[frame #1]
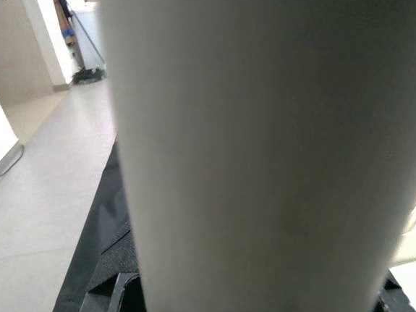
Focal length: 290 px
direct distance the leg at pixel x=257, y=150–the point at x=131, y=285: 2 inches
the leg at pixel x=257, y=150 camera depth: 2 inches
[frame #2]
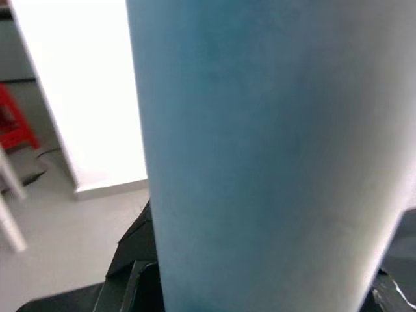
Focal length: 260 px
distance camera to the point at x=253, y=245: 2 inches
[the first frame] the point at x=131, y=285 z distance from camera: 3 inches
